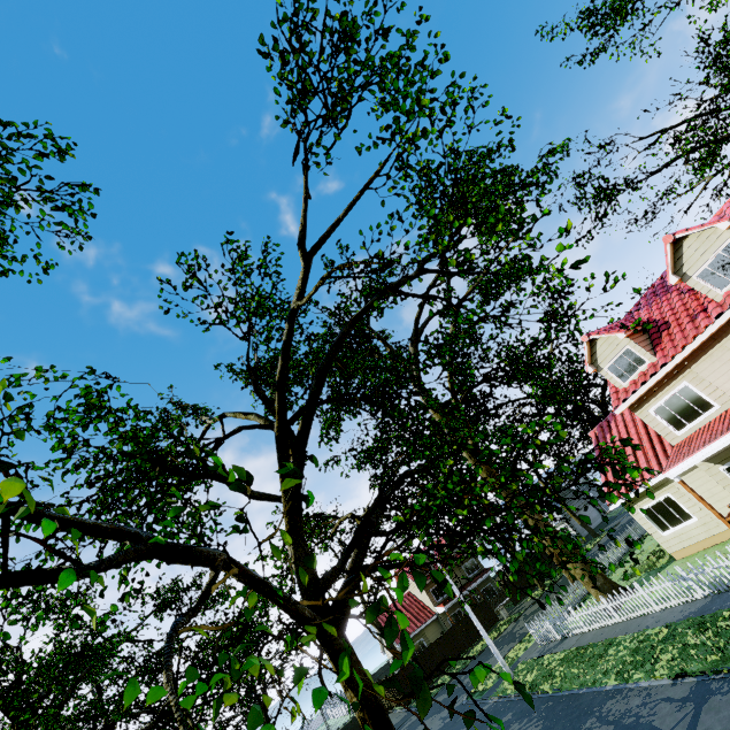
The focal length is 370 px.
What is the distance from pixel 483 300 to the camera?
43.4 metres

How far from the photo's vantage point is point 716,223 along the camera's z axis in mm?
12438

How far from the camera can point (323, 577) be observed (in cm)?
571

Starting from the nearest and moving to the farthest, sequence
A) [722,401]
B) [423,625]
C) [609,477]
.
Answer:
[722,401]
[609,477]
[423,625]

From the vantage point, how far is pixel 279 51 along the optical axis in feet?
16.2

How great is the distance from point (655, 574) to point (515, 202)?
1931 cm

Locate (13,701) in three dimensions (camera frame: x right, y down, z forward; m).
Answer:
(-9.72, 9.31, 10.19)

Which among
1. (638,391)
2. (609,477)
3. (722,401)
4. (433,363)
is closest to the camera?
(433,363)

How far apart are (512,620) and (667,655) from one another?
2475 centimetres

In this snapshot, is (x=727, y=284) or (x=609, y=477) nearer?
(x=727, y=284)

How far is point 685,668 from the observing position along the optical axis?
1020 cm

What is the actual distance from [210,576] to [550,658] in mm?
21170

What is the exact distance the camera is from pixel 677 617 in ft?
42.3

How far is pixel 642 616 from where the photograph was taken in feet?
48.9

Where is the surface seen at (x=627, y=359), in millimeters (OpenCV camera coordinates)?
(11518, -254, 16157)

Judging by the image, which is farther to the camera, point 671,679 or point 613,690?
point 613,690

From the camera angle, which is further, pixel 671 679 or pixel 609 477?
pixel 609 477

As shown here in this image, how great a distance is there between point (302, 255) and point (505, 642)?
32.6 metres

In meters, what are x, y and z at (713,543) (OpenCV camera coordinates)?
(15.13, 7.74, 15.98)

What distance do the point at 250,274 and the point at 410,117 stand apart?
3780 millimetres

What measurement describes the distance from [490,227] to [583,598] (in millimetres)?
24221

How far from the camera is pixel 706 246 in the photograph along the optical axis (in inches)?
512

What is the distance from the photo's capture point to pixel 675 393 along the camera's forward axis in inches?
590
